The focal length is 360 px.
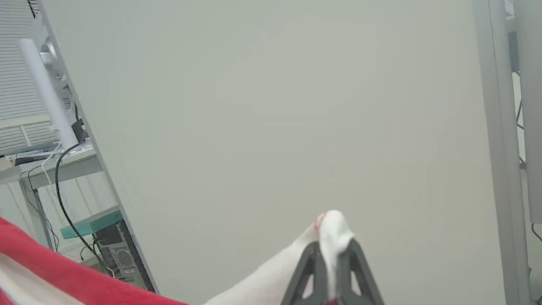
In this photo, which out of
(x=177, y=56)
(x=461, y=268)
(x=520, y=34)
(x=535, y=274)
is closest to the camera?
(x=520, y=34)

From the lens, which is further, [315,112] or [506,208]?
[315,112]

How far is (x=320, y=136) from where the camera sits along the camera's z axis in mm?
634

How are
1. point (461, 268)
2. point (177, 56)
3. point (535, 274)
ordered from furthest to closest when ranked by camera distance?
point (177, 56) > point (461, 268) > point (535, 274)

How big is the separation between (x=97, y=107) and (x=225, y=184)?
43.0cm

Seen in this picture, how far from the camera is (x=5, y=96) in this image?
2.109m

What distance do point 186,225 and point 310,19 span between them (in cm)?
59.7

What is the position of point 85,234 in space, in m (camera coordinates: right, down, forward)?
(-0.719, 0.328, 1.505)

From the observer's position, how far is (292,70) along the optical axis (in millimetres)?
632

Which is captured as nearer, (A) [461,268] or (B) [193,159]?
(A) [461,268]

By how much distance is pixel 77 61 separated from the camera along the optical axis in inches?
39.16

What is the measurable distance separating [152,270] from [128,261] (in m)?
0.577

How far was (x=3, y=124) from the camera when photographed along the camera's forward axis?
83.46 inches

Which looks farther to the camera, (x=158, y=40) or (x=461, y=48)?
(x=158, y=40)

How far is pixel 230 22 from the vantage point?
67.9 cm

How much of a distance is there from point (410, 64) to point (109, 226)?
140.5cm

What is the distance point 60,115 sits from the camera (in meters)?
1.146

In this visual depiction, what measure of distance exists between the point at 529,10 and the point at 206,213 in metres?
0.734

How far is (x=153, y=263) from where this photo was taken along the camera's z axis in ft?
3.535

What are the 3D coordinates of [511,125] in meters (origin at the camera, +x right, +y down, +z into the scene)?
(0.323, -0.038, 0.448)

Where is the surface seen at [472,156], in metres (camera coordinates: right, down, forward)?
(0.290, 0.004, 0.485)

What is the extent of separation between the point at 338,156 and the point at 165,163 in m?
0.470

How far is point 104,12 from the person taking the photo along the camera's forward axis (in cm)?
87.5
